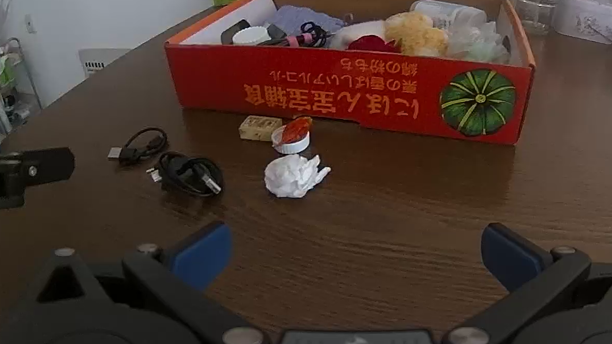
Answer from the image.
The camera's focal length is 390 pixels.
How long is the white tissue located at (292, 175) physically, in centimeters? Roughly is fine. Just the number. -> 4
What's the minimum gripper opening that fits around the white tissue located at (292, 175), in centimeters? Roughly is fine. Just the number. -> 3
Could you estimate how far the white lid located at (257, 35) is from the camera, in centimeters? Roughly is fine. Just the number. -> 38
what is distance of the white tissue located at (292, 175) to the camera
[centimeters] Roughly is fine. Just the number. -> 25
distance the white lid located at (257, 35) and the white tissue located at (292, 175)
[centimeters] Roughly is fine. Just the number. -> 19
